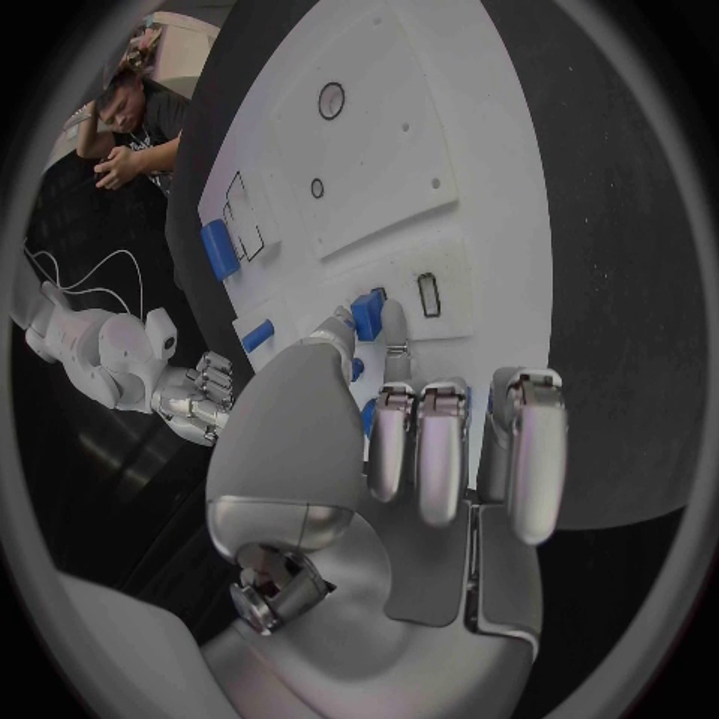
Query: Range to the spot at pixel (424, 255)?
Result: 11.2 cm.
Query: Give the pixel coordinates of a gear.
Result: Not in view.
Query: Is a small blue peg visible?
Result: Yes.
